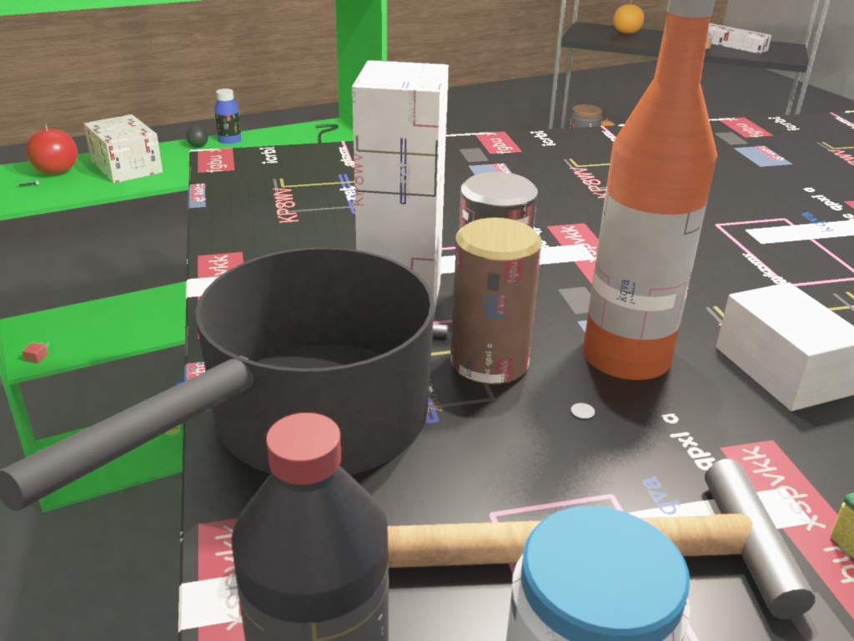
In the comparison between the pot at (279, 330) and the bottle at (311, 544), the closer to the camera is the bottle.
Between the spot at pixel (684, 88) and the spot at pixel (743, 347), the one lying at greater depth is the spot at pixel (743, 347).
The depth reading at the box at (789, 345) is 65 centimetres.
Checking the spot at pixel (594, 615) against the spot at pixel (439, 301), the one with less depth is the spot at pixel (594, 615).
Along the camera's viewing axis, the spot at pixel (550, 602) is 36 centimetres out.
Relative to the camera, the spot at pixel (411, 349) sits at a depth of 57 centimetres.
